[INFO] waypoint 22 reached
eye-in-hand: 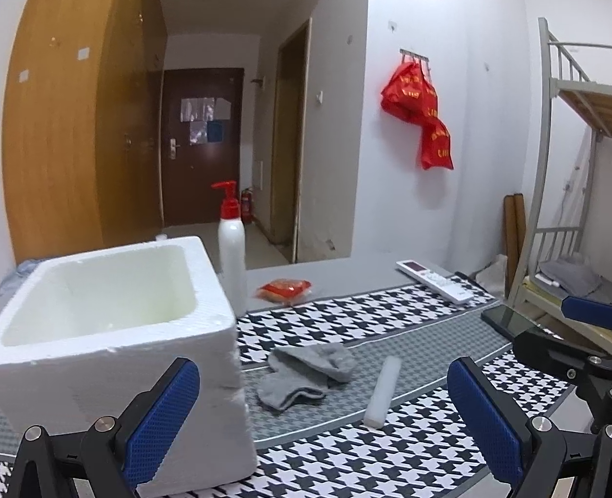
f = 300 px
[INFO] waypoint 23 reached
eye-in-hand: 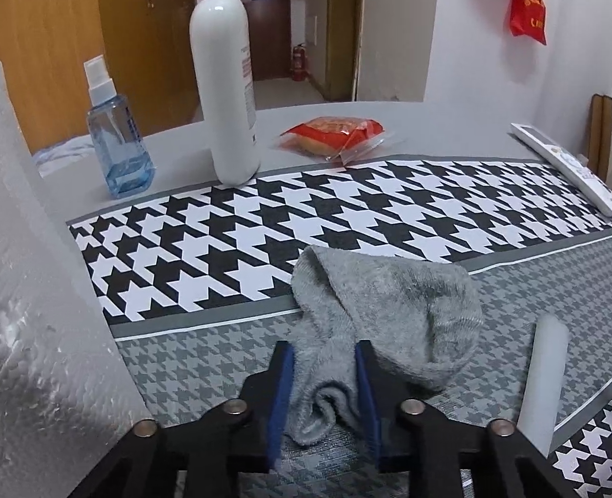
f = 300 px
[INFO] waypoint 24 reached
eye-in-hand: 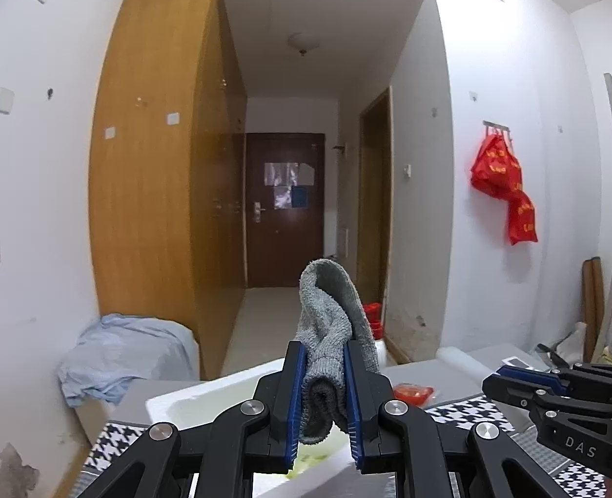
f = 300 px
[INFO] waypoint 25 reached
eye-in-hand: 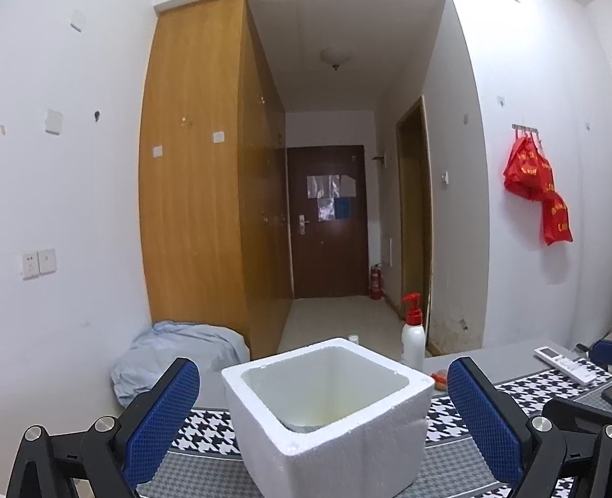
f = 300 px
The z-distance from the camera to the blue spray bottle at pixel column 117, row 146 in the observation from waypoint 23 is 20.5 cm.
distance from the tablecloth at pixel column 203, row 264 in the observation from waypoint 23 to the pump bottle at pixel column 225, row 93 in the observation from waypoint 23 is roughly 11.0 cm
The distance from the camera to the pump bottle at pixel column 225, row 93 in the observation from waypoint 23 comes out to 17.2 cm.
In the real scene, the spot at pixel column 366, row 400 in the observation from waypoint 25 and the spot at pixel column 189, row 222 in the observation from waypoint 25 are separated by 136.2 cm, point to point.
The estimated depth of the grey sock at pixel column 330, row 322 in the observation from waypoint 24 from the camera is 11.8 cm.
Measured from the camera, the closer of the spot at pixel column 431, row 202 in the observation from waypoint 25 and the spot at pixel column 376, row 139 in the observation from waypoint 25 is the spot at pixel column 431, row 202 in the observation from waypoint 25.
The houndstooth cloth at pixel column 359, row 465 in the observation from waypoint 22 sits 21.2 cm from the camera.
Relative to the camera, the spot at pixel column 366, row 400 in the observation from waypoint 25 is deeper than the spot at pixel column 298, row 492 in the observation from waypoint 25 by 15.8 cm.
